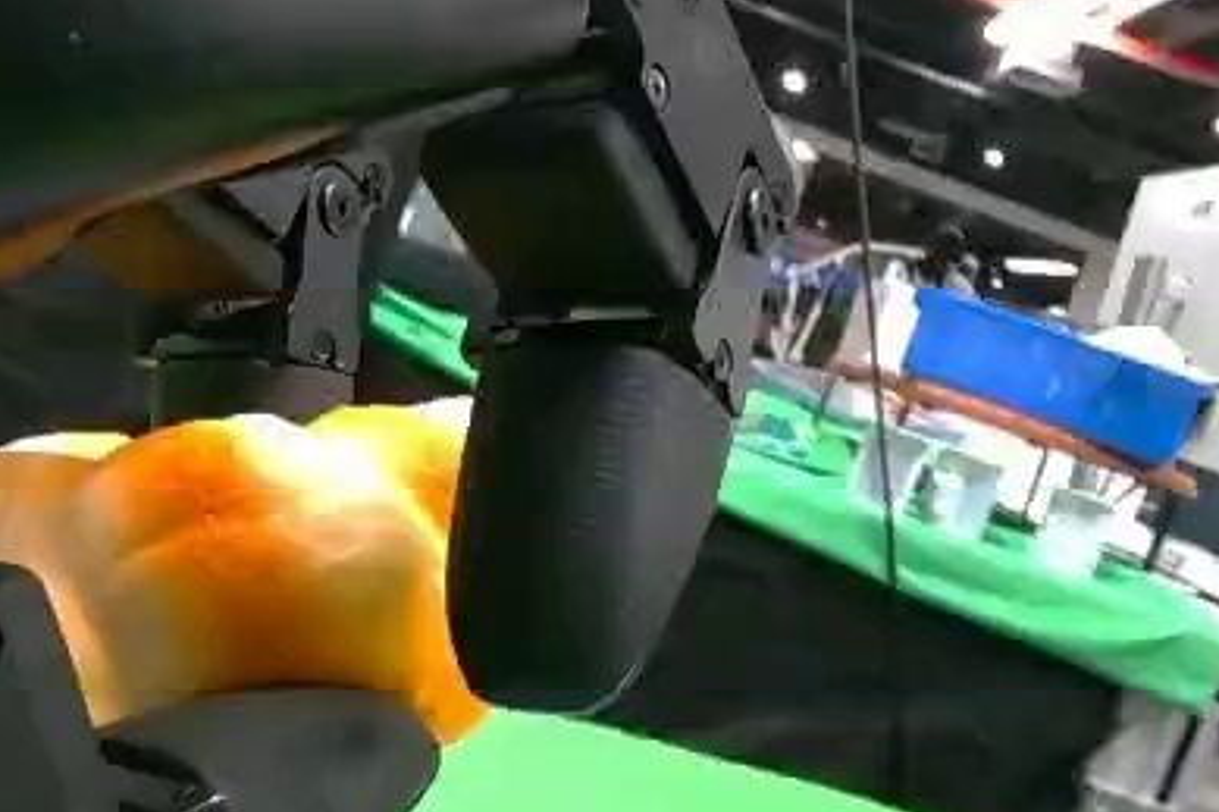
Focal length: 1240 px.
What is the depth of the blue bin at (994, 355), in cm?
96.8
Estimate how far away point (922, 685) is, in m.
0.875
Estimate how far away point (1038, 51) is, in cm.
648.5
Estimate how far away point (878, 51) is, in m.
6.580
